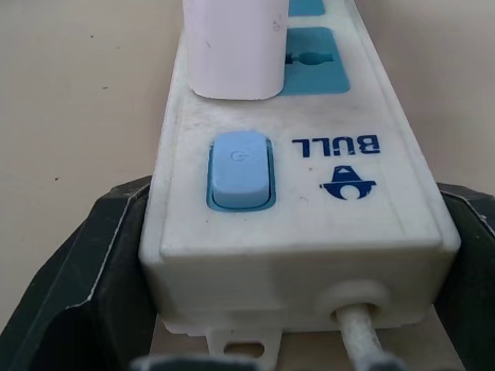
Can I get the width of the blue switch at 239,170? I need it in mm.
12 mm

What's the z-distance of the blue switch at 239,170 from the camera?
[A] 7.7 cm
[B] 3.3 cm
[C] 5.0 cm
[A]

